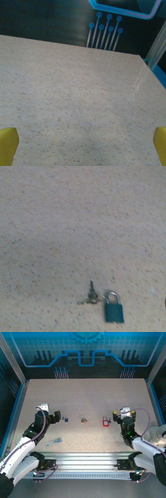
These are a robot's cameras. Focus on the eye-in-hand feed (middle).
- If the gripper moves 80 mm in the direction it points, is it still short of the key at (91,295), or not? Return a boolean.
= True
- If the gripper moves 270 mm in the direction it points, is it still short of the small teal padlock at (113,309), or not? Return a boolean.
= False
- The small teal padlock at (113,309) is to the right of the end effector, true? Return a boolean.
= True
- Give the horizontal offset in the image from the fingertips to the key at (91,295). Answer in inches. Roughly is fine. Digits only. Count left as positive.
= -1
